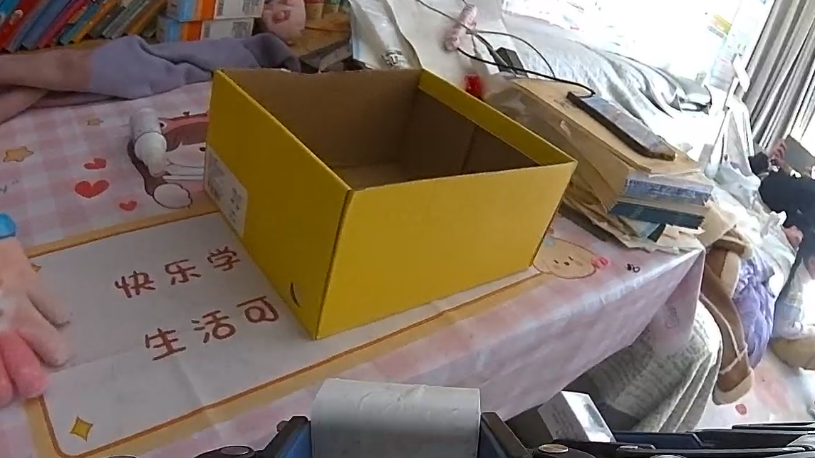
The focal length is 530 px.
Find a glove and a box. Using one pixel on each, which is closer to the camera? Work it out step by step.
Glove: at (2, 340), depth ≈ 25.6 cm
Box: at (386, 192), depth ≈ 29.5 cm
Depths: 25.6 < 29.5
Closer: glove
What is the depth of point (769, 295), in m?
1.41
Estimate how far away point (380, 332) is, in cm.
37.1
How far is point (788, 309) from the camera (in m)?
1.79
